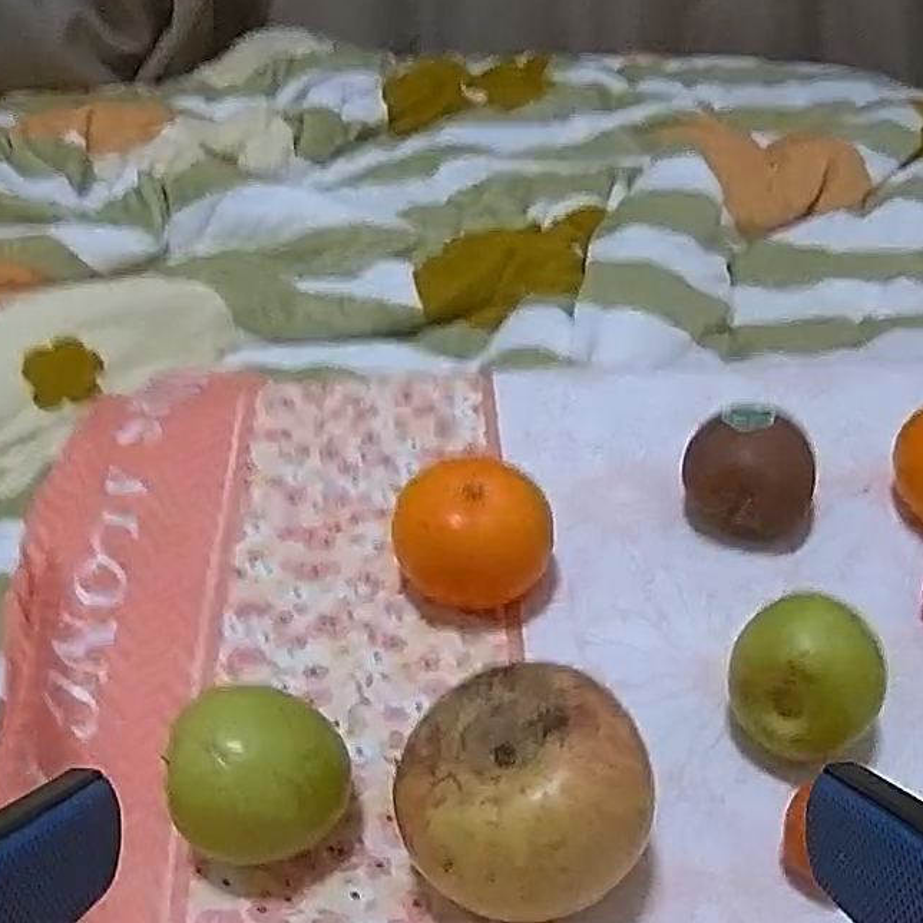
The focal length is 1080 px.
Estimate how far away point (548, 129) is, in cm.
116.2
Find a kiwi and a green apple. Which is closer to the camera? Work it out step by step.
Kiwi: pixel (747, 480), depth: about 39.5 cm
Green apple: pixel (260, 768), depth: about 29.2 cm
Comparison: 29.2 < 39.5
Closer: green apple
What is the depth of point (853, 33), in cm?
149.8
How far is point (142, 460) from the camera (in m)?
0.449
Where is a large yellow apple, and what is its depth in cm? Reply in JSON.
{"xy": [522, 790], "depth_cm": 26.6}
